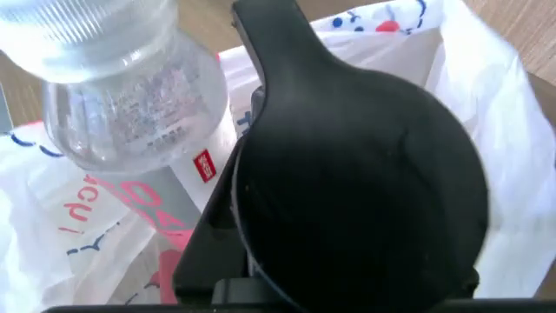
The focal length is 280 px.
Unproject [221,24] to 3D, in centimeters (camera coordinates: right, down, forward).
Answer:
(-5.0, -12.0, 25.9)

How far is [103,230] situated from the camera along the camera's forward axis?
181 millimetres

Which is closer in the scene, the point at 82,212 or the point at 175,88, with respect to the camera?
the point at 175,88

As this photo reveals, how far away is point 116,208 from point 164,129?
0.432 feet

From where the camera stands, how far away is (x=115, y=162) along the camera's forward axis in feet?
0.258

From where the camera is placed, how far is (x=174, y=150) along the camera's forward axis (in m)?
0.081

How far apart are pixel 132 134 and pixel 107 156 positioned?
10 millimetres

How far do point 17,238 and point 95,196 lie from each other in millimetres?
39

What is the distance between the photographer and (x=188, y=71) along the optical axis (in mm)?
79

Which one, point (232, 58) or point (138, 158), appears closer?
point (138, 158)

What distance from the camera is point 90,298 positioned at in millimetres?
176

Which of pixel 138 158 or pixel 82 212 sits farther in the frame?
pixel 82 212

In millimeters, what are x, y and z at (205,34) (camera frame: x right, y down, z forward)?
(-62, -106, 247)

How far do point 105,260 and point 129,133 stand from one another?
14.9 centimetres

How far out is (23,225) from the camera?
0.475 ft

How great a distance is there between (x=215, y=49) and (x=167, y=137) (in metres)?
0.182

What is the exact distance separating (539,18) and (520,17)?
1.3 cm

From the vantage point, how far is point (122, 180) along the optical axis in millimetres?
83

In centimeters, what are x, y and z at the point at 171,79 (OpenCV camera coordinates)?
(-2.8, -2.0, 7.5)

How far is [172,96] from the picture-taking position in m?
0.077

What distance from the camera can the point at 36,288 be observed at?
0.487 feet
